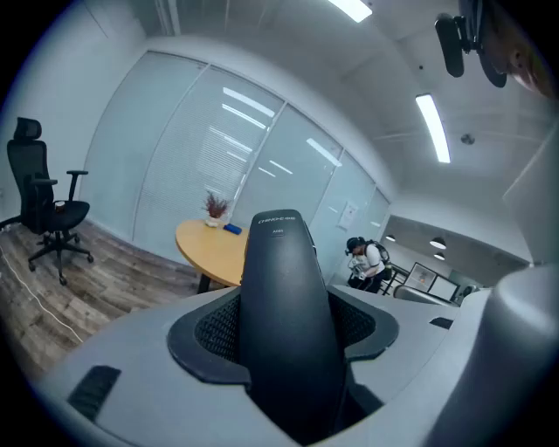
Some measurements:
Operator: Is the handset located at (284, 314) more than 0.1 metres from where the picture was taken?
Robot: No.
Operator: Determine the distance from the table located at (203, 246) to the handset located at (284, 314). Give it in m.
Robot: Somewhere around 0.72 metres.
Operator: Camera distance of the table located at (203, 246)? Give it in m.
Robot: About 0.64 metres from the camera.
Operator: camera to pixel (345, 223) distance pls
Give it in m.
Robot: 2.12 metres from the camera.
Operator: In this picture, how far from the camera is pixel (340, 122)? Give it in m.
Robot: Its depth is about 1.57 metres.
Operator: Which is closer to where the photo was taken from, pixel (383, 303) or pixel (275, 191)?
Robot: The closer one is pixel (383, 303).
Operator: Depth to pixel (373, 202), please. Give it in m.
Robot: Estimated at 2.28 metres.
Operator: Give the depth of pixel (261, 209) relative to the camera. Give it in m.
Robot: It's about 1.55 metres away.
